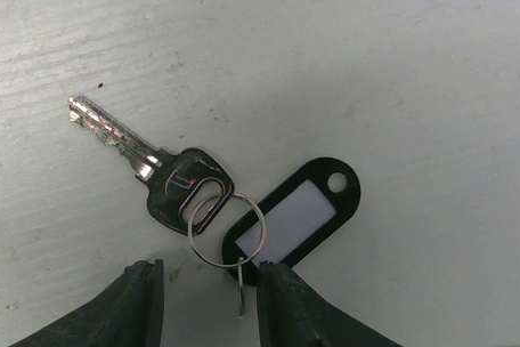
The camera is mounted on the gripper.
Operator: From the camera, how far is the silver key near (179, 185)? Measure in mm.
Robot: The silver key near (179, 185) sits about 147 millimeters away.
Operator: Is the black tag near (299, 214) found on the right side of the jaws from the camera's view?
Robot: Yes.
Operator: Please report the left/right offset of the silver key near (179, 185) from the gripper. Measure in mm.
Robot: From here, 9 millimeters left.
Operator: How far does the hand have to reach forward to get level with the black tag near (299, 214)? Measure in mm.
Robot: Roughly 15 millimeters ahead of the tips.
